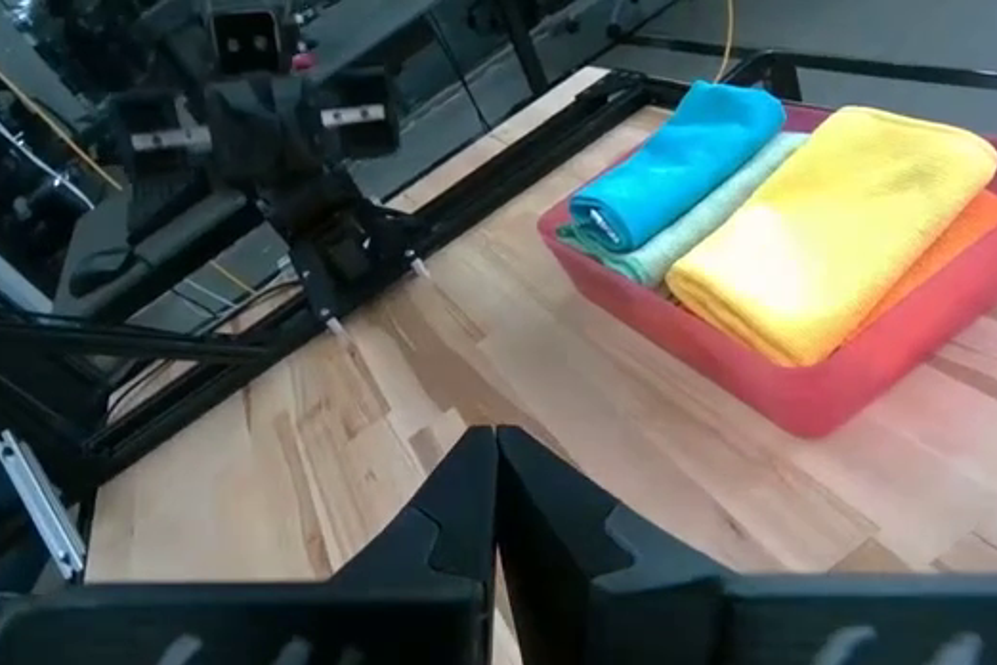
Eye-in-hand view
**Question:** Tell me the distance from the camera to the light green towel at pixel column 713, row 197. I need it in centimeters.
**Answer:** 41.7 centimeters

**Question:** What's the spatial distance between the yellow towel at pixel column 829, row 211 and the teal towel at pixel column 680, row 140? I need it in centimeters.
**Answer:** 13.1 centimeters

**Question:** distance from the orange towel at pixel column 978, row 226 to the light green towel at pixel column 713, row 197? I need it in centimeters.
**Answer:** 14.2 centimeters

